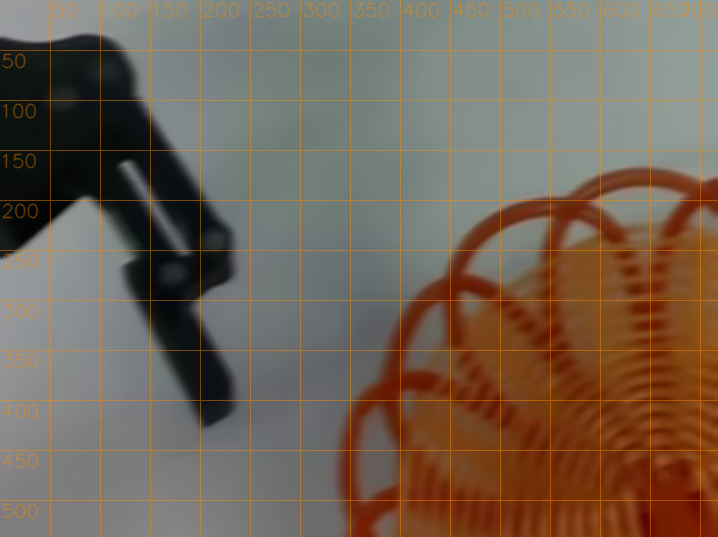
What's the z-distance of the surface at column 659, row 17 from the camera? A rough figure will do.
About 391 millimeters

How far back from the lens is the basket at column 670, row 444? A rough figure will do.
About 303 millimeters

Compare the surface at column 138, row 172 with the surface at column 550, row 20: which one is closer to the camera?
The surface at column 138, row 172

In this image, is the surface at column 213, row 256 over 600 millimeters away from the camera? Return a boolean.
False

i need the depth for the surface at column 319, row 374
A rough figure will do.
About 362 millimeters

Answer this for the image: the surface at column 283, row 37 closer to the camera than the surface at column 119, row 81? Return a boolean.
False

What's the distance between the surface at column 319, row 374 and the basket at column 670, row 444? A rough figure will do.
About 96 millimeters

